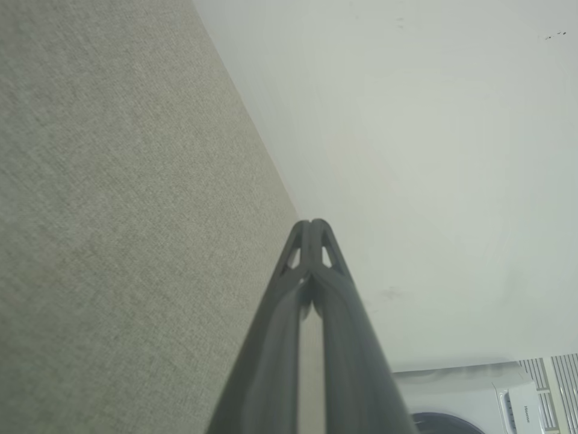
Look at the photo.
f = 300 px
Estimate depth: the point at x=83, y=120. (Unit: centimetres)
approximately 17.0 centimetres

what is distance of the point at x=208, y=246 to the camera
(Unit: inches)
approximately 9.6 inches

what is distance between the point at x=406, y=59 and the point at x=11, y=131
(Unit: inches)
approximately 21.7 inches

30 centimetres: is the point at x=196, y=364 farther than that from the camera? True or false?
false

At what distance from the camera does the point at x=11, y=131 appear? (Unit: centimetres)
approximately 13.7 centimetres

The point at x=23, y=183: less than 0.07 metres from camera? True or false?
false

